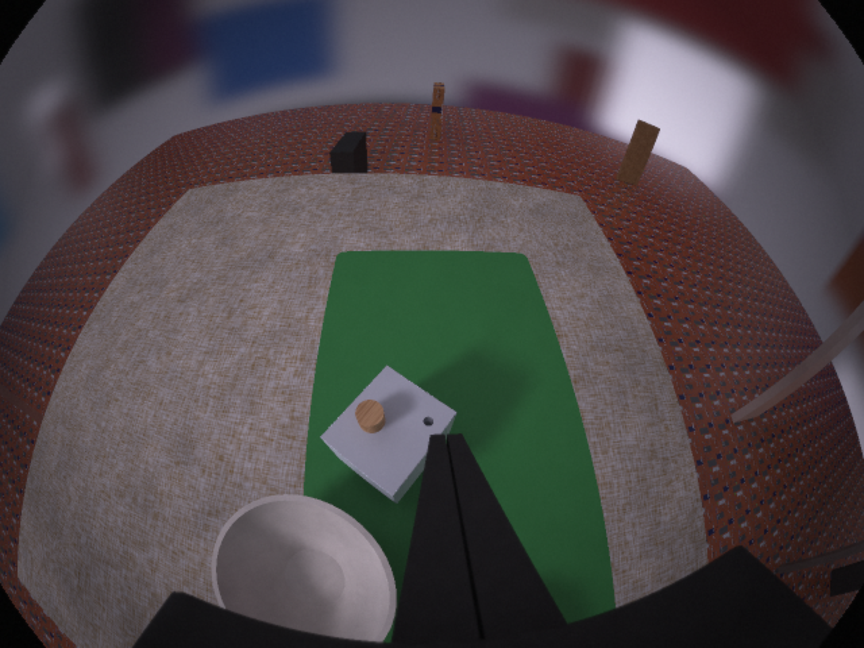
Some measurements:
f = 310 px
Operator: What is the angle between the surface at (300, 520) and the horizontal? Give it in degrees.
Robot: 50
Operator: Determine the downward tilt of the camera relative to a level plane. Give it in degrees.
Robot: 53
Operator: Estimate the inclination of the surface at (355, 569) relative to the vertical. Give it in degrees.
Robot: 46
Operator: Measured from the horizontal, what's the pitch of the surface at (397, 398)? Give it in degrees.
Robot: 0
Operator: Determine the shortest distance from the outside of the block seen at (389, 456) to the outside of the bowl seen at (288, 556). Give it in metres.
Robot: 0.031
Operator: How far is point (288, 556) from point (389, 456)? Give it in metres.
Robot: 0.147
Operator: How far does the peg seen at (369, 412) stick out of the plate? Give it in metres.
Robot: 0.017
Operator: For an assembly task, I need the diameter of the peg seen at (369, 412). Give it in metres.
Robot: 0.021
